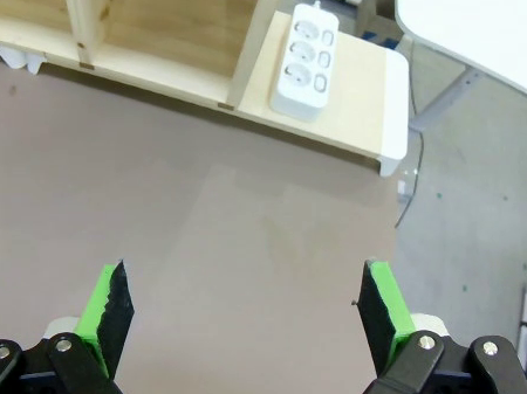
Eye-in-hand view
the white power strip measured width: 6.9 cm
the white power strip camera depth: 53.4 cm
